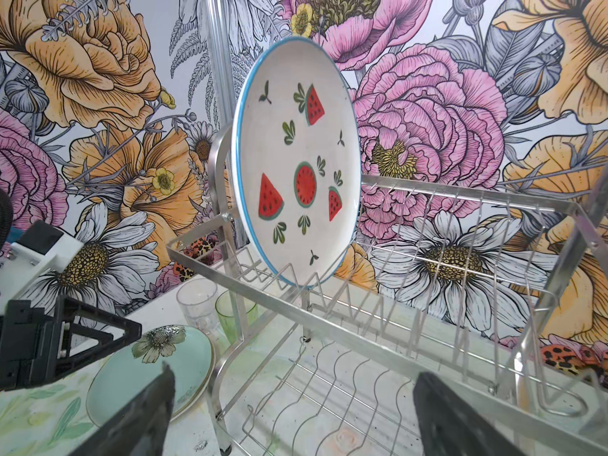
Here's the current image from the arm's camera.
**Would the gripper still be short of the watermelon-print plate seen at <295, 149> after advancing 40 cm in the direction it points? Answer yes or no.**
No.

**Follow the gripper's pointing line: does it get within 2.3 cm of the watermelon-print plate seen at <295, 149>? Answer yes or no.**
No.

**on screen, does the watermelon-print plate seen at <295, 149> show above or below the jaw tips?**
Above.

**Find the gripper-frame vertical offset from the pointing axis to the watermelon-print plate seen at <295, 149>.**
5.3 cm up.

